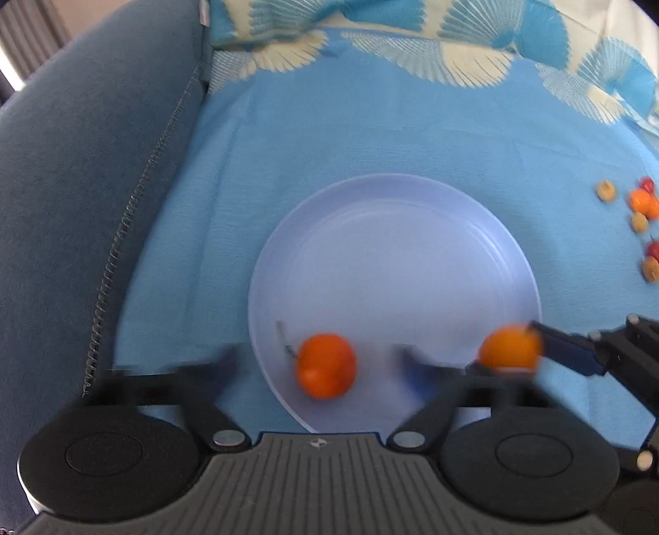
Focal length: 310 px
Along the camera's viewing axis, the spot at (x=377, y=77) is 32.3 centimetres out.
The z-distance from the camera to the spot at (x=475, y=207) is 21.2 centimetres.
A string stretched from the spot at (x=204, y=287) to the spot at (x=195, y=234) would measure 4.6 centimetres.
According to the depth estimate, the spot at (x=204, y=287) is 21.3 centimetres from the camera.
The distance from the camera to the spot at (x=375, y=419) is 17.2 centimetres.
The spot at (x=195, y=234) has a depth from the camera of 22.8 centimetres.
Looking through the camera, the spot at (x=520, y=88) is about 32.0 centimetres away.
